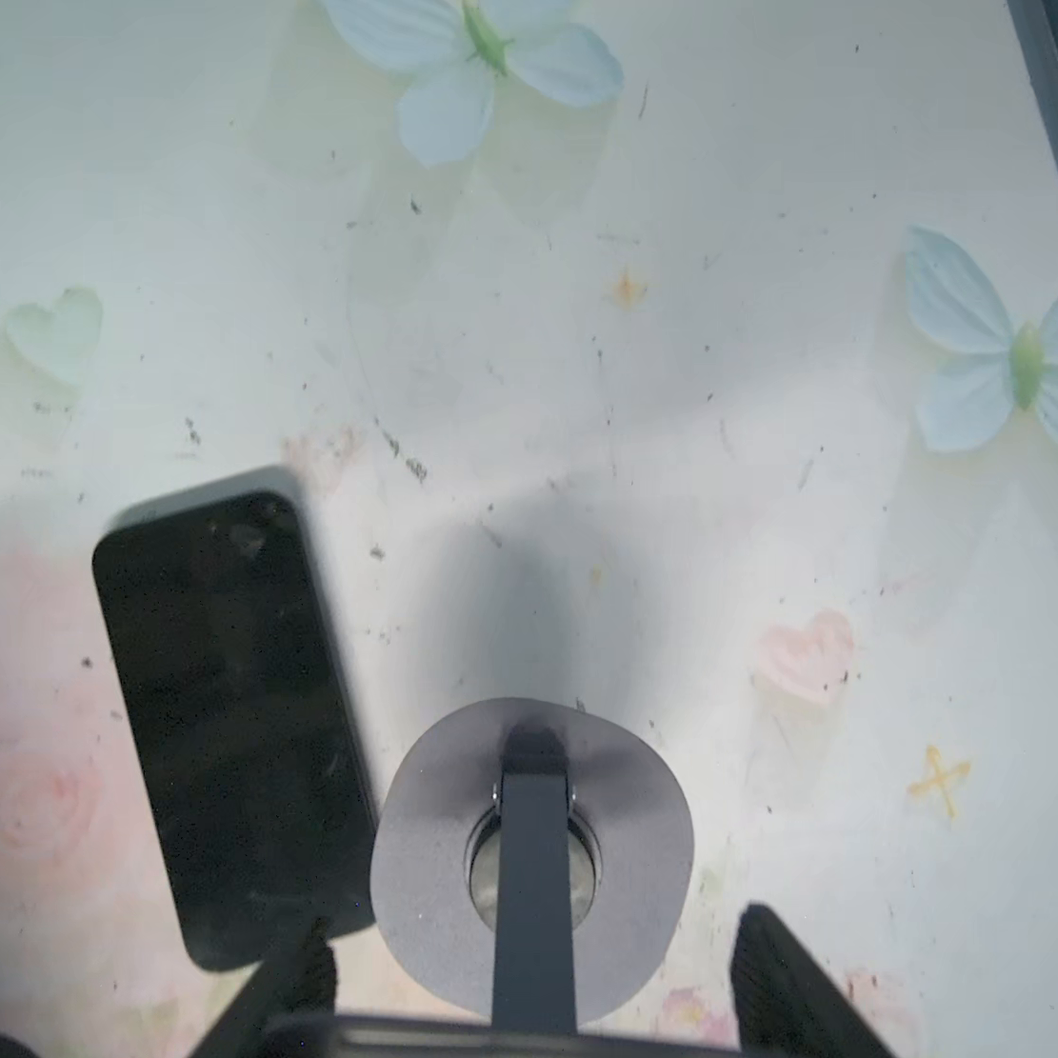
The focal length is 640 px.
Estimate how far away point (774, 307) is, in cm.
25.0
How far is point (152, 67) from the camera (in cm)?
23.9
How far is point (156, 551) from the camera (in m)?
0.22
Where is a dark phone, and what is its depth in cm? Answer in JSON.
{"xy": [227, 669], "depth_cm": 22.5}
